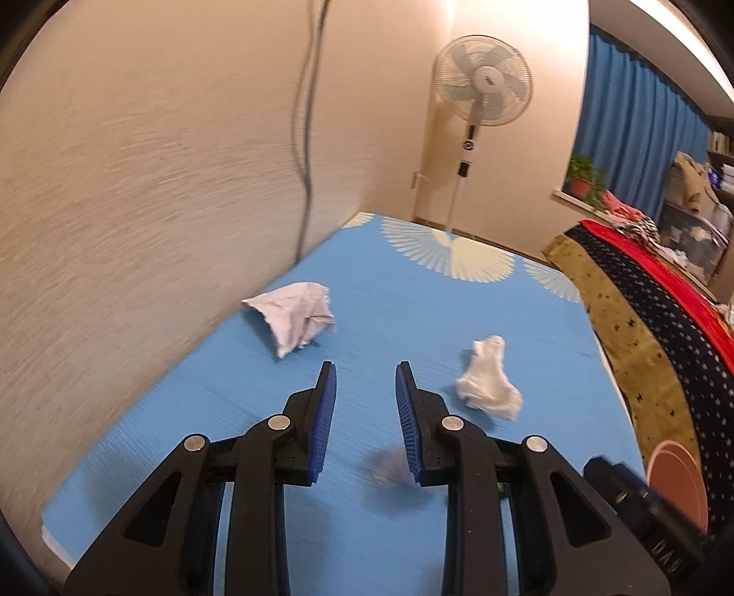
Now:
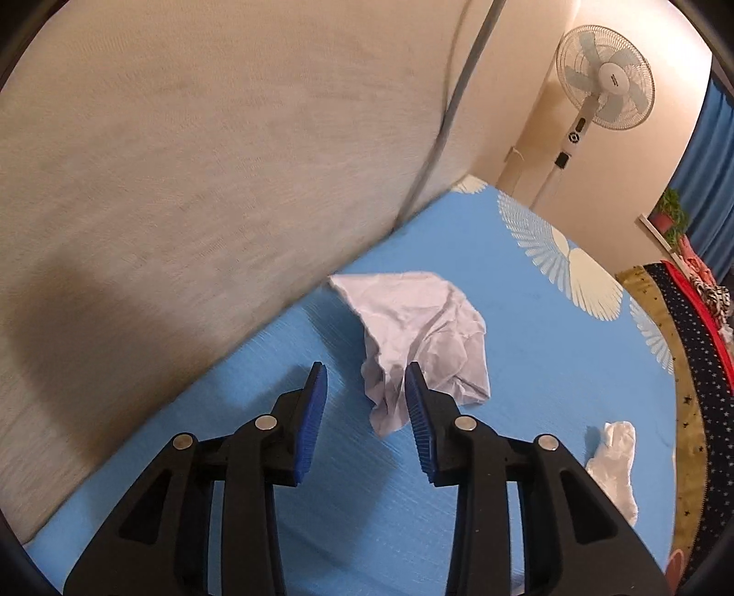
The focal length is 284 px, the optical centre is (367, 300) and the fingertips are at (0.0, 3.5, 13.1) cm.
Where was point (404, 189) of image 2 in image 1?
[293, 237]
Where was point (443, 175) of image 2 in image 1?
[329, 220]
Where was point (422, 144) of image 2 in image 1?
[295, 207]
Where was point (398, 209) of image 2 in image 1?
[294, 251]
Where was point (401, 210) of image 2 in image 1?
[297, 251]
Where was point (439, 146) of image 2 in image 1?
[310, 204]
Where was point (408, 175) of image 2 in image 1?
[292, 227]
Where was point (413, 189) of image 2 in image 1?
[300, 235]
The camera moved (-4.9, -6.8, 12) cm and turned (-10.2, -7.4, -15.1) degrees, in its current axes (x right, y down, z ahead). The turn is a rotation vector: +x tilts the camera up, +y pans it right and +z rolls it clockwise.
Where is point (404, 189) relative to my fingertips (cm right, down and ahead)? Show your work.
Match in image 1: (293, 237)
Lens distortion: too large to triangulate
Depth by eye: about 21.9 cm
Right of the camera: about 3.1 cm
Down from the camera: about -9.1 cm
Offset = (right, down, depth) - fingertips = (3.1, -9.1, 21.9) - (0.0, 3.5, 13.1) = (3.1, -12.6, 8.8) cm
Would the fingertips close on that exact spot? no
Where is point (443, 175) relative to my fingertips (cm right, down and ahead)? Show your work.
Match in image 1: (329, 220)
Lens distortion: too large to triangulate
Depth by eye: about 28.8 cm
Right of the camera: about 8.5 cm
Down from the camera: about -14.0 cm
Offset = (right, down, depth) - fingertips = (8.5, -14.0, 28.8) - (0.0, 3.5, 13.1) = (8.5, -17.5, 15.7) cm
Would the fingertips close on that exact spot? no
